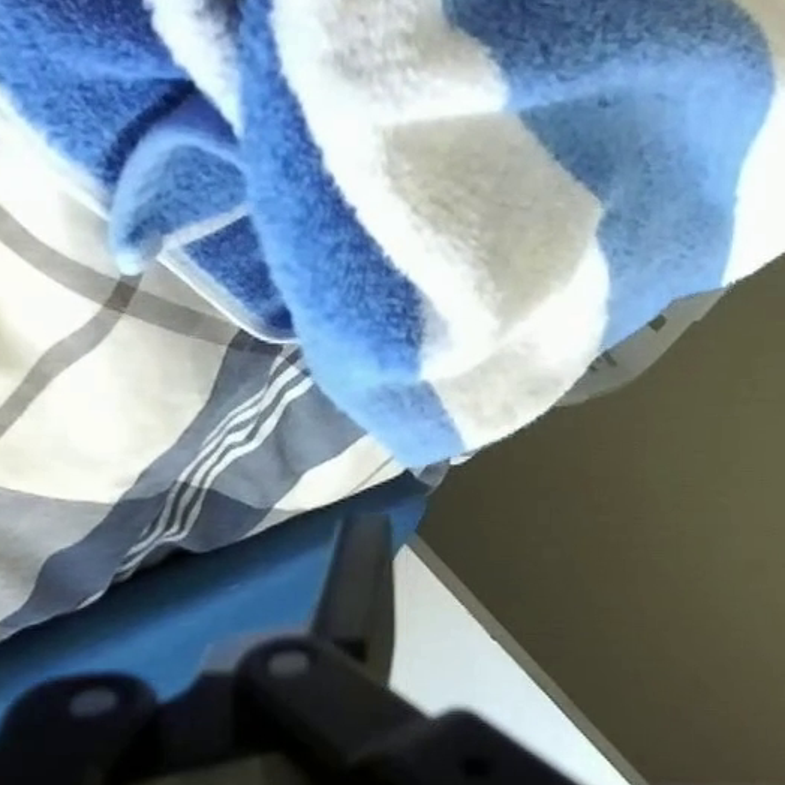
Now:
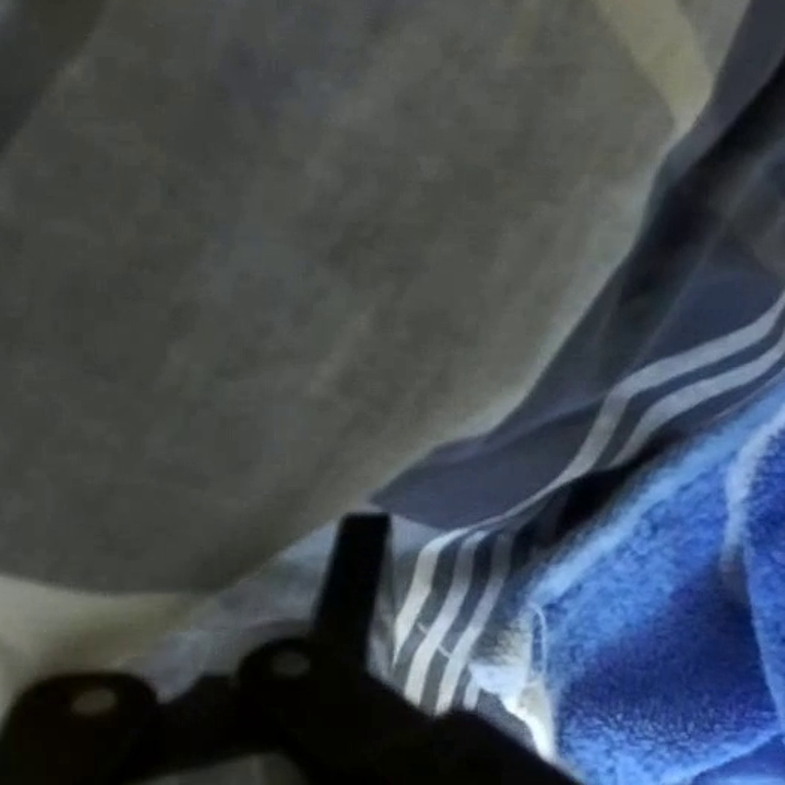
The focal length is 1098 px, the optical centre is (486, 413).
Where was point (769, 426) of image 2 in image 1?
out of view
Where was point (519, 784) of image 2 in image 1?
on the gripper
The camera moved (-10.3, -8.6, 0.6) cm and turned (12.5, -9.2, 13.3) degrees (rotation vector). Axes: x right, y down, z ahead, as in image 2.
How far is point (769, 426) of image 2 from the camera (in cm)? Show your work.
Same point in image 1: out of view, so can't triangulate
Estimated depth ≈ 22.0 cm
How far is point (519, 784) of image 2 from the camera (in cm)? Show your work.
Same point in image 1: it moves with the camera, so can't triangulate
Estimated depth ≈ 8.8 cm
